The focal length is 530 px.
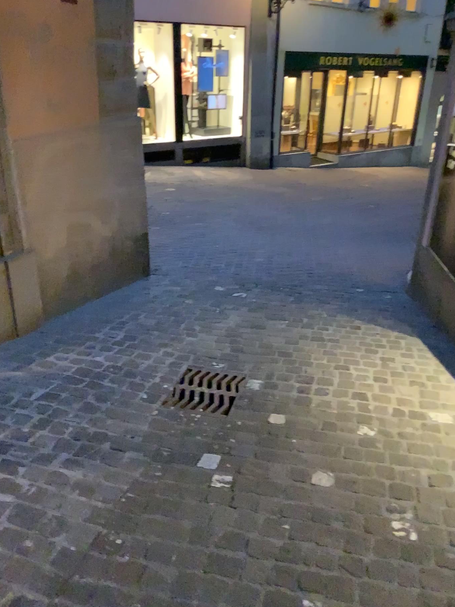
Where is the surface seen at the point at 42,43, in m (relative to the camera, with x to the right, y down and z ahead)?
(-1.07, -1.51, 3.06)

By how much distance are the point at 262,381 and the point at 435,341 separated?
1.39 meters

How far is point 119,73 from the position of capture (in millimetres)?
3893

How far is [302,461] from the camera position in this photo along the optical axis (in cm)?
229

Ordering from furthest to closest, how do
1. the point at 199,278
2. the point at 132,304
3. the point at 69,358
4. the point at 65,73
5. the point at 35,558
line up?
1. the point at 199,278
2. the point at 132,304
3. the point at 65,73
4. the point at 69,358
5. the point at 35,558

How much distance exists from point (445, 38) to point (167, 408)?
3416 mm

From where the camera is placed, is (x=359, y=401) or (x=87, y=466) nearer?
(x=87, y=466)

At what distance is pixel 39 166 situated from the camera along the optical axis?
3231 mm

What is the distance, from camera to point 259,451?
2.37m

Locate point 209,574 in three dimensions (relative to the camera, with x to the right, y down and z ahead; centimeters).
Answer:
(-6, 85, 169)

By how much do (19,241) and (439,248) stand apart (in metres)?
3.06

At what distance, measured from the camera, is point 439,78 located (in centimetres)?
413

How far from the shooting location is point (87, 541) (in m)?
1.81

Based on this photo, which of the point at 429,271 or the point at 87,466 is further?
the point at 429,271

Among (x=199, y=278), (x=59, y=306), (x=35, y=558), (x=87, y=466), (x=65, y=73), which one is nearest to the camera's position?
(x=35, y=558)

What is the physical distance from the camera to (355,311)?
416 centimetres

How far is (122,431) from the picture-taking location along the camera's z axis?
2.46m

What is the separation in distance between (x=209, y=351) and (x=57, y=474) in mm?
1421

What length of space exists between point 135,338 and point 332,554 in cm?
202

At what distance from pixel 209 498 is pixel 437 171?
3.35 meters

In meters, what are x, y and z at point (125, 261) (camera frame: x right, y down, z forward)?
(-0.86, -0.35, 4.45)

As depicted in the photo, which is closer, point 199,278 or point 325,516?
point 325,516

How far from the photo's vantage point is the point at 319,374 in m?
3.09
